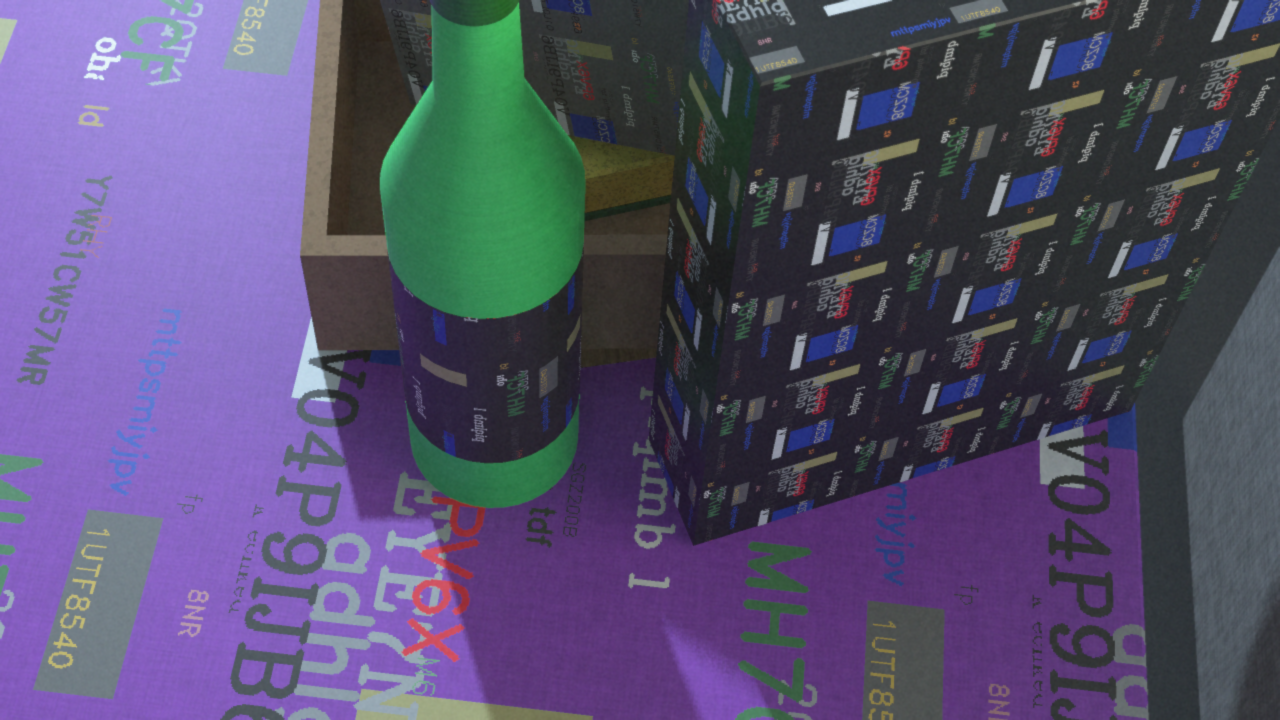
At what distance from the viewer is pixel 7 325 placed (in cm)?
86.8

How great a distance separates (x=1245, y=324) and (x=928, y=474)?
100.5 centimetres

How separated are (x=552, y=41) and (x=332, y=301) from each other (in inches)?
5.98

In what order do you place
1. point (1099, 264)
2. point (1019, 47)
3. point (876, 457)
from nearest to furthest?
point (1019, 47)
point (1099, 264)
point (876, 457)

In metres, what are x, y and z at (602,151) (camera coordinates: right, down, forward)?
(-0.018, -0.099, 0.889)

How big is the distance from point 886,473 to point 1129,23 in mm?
279

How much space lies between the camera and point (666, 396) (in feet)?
2.599

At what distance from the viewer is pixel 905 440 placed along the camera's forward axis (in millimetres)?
808

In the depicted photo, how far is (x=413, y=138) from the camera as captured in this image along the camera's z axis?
0.660 meters

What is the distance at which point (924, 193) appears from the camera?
64.8cm

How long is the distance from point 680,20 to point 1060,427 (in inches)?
10.09

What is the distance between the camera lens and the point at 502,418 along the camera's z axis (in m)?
0.763

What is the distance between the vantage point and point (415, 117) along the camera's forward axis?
2.168ft

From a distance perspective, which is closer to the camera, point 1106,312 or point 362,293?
point 1106,312

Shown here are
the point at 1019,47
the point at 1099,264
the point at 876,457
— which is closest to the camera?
the point at 1019,47

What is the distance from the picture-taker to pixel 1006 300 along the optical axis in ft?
2.410

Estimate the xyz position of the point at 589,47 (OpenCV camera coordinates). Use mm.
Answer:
(-22, -138, 824)

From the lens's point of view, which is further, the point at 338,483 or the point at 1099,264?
the point at 338,483

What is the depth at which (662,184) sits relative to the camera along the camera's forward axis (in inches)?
35.58

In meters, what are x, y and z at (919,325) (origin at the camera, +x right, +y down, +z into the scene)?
(0.109, -0.013, 0.726)

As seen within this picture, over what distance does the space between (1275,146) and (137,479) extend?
1.639 m

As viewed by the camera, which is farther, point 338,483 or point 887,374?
point 338,483

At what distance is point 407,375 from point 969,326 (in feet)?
0.754
